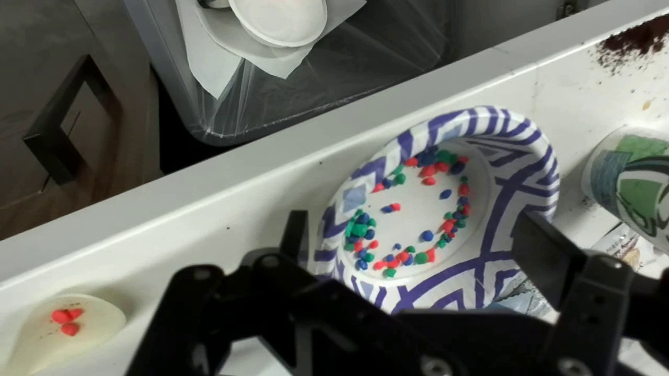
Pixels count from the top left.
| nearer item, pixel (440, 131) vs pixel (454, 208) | pixel (440, 131) |
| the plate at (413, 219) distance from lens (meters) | 0.231 |
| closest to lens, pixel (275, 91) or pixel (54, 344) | pixel (54, 344) |
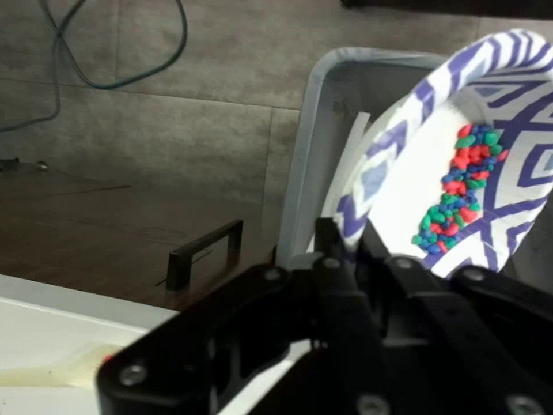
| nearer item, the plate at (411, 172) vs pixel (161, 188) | plate at (411, 172) |
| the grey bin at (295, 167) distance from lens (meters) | 0.556 |
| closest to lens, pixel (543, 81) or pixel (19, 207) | pixel (543, 81) |
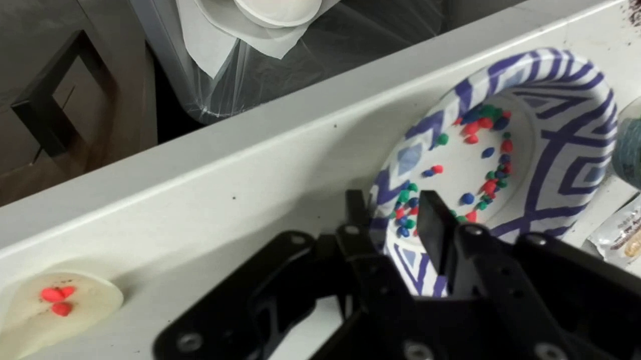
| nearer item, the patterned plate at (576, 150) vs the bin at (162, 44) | patterned plate |
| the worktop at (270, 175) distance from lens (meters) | 0.166 |
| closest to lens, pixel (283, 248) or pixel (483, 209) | pixel (283, 248) |
